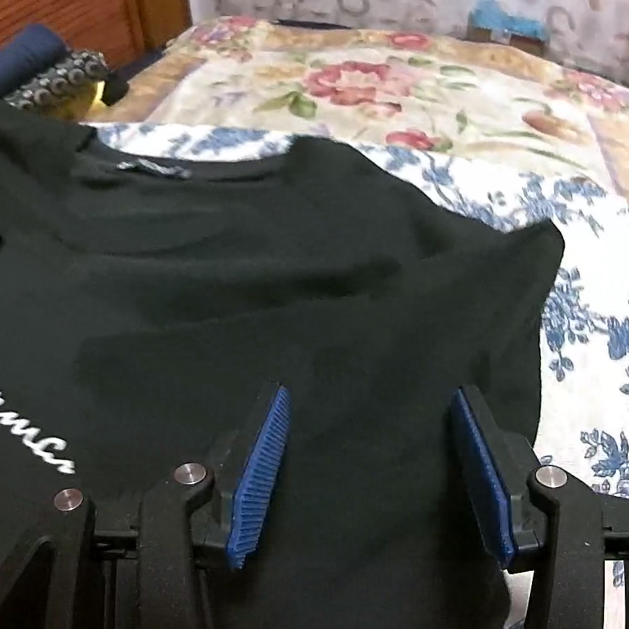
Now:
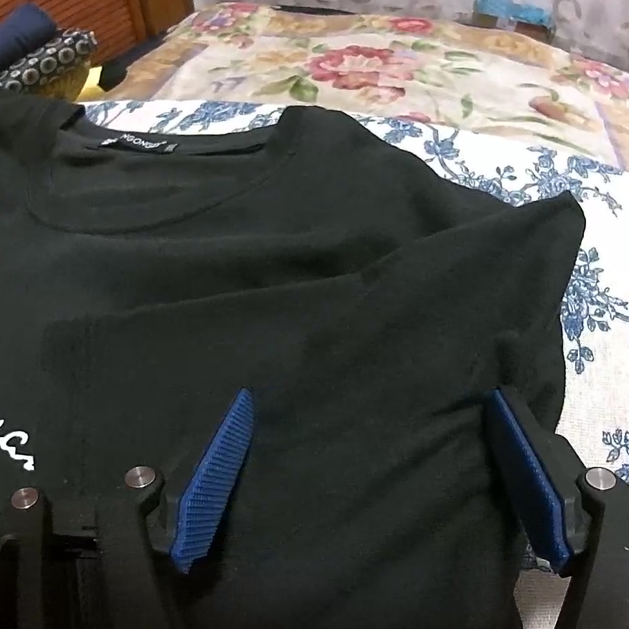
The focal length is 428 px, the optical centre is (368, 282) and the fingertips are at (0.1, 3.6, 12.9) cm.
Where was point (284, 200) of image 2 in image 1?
[296, 228]
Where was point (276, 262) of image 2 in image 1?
[292, 283]
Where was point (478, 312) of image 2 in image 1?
[473, 325]
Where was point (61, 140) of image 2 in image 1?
[79, 162]
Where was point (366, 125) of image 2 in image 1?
[368, 154]
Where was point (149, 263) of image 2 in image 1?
[172, 283]
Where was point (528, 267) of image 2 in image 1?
[514, 287]
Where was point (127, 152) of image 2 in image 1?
[143, 177]
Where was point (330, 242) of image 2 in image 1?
[340, 265]
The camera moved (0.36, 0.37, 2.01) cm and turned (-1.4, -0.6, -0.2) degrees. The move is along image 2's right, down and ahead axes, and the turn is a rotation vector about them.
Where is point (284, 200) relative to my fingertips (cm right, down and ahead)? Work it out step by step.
Same point in image 1: (296, 228)
Lens distortion: small
With the camera's turn undone = (296, 228) rotated by (1.4, 0.6, 0.2) degrees = (301, 217)
Shift in x = 301 - 284 = 17 px
Pixels from centre = 301 - 368 = -67 px
Depth = (focal length * move right - pixels from centre * move ahead) / shift = (428 * 0.36 - (-67) * 2.01) / 17 = (154.08 - (-134.67)) / 17 = 288.75 / 17 = 17.0 cm
Right of the camera ≈ -3.4 cm
Down from the camera ≈ -3.4 cm
From the fingertips = (right, down, depth) - fingertips = (-3.4, -3.4, 17.0) - (0.1, 3.6, 12.9) = (-3.5, -7.0, 4.1) cm
Between the fingers? no
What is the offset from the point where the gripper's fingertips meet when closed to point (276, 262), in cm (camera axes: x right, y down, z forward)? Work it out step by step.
Same point in image 1: (292, 283)
Lens distortion: small
With the camera's turn undone = (292, 283) rotated by (1.4, 0.6, 0.2) degrees = (297, 272)
Shift in x = 297 - 276 = 21 px
Pixels from centre = 297 - 368 = -71 px
Depth = (focal length * move right - pixels from centre * move ahead) / shift = (428 * 0.36 - (-71) * 2.01) / 21 = (154.08 - (-142.71)) / 21 = 296.79 / 21 = 14.1 cm
Right of the camera = (x - centre x) * depth / focal length = (276 - 368) * 14.1 / 428 = -3.0 cm
Down from the camera = (y - centre y) * depth / focal length = (262 - 282) * 14.1 / 428 = -0.7 cm
From the fingertips = (right, down, depth) - fingertips = (-3.0, -0.7, 14.1) - (0.1, 3.6, 12.9) = (-3.1, -4.3, 1.2) cm
Between the fingers? no
